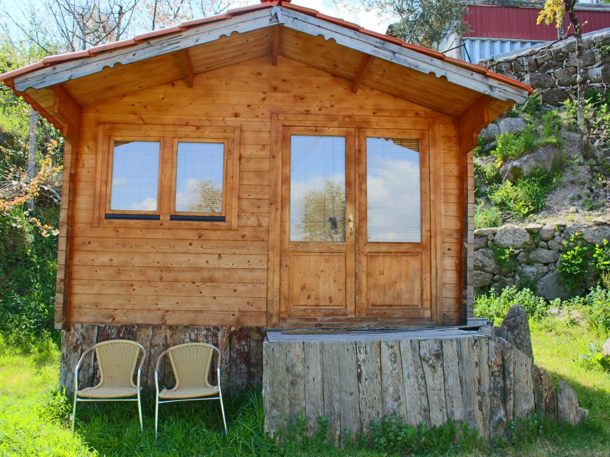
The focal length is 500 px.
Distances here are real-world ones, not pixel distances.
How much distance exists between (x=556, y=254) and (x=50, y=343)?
9.74 meters

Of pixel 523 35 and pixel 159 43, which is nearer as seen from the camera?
pixel 159 43

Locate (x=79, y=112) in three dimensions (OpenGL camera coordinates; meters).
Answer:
(-2.52, 1.29, -5.63)

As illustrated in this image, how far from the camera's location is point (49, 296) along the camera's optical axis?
10282 mm

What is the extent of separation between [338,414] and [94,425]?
7.88ft

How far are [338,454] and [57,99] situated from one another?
421 cm

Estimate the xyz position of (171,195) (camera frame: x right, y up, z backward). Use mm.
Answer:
(-1496, 373, -5639)

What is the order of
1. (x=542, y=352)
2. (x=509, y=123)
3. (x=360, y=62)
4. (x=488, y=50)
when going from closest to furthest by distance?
(x=360, y=62), (x=542, y=352), (x=509, y=123), (x=488, y=50)

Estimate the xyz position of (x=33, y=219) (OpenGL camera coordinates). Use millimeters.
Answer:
(-5719, 187, -10634)

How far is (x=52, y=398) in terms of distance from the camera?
17.9ft

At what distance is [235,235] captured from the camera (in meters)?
5.61

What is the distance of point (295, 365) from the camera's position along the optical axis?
4482 millimetres

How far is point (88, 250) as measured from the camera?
5547 millimetres

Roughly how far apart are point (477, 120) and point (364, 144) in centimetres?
127

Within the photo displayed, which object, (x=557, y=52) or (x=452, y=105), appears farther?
(x=557, y=52)

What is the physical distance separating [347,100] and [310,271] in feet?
6.72

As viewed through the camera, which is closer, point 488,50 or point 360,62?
point 360,62

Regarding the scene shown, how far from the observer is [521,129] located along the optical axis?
12.8 metres

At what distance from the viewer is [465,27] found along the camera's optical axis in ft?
54.0

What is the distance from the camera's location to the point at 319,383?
4.47 metres

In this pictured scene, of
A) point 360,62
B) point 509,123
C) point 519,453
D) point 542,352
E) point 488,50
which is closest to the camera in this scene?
point 519,453

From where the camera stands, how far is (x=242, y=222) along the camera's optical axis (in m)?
5.63

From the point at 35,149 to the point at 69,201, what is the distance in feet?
27.0
